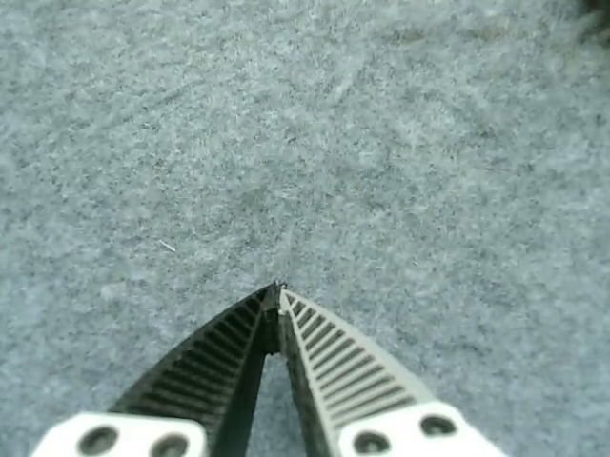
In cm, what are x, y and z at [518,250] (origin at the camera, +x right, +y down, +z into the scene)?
(6.9, 0.7, 14.0)

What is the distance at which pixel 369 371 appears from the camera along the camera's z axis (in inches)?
3.64

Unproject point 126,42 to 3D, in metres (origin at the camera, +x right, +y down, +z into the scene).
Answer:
(-0.063, -0.066, 0.153)

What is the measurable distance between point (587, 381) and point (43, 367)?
0.173 meters

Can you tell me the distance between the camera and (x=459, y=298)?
0.138 metres

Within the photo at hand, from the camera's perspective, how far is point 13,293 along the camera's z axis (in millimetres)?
143

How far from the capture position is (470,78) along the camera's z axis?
0.147 metres

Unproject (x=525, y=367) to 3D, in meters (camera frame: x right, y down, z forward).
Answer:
(0.069, 0.044, 0.135)

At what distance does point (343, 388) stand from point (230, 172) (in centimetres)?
8.4

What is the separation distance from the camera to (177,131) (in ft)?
0.485

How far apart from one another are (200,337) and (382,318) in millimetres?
61

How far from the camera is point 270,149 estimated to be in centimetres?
14.6

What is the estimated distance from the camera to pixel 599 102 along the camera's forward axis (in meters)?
0.145

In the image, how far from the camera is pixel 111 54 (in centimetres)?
15.2

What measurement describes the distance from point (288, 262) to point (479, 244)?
6.3 cm

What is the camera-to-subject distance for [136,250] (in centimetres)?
14.3

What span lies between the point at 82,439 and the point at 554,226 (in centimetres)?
14.1

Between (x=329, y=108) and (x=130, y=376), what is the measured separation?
11.0 cm
